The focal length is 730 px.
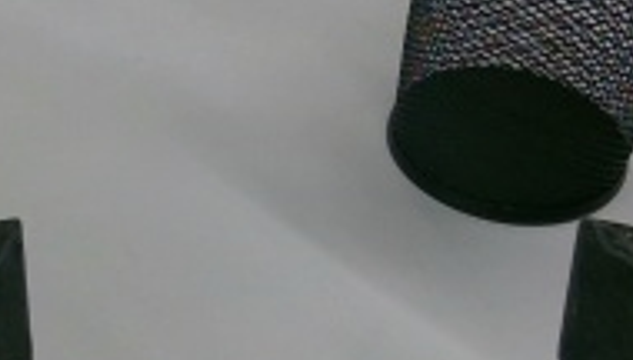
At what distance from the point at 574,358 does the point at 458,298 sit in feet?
0.406

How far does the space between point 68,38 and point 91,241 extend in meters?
0.126

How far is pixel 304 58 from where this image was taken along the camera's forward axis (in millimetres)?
309

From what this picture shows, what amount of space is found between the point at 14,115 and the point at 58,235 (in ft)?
0.232

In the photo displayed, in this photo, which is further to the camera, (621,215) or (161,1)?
(161,1)

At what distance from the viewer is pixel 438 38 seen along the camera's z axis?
0.221 m

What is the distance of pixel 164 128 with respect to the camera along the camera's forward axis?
0.271 meters

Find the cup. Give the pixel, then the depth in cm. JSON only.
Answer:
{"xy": [548, 68], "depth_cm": 20.8}

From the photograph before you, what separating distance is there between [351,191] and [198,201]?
5.2 cm

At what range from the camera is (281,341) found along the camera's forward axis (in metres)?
0.203

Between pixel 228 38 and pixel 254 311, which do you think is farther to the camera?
pixel 228 38

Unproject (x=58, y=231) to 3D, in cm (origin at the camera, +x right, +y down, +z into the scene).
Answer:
(-8.5, 1.7, 22.8)

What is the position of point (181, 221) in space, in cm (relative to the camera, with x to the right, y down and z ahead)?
(-4.5, 1.4, 23.5)

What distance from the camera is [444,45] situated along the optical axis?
0.721ft

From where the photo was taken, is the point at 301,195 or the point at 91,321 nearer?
the point at 91,321

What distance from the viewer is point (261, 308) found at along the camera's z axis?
21.1cm

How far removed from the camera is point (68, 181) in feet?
0.809

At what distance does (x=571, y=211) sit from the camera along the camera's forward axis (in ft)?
0.804
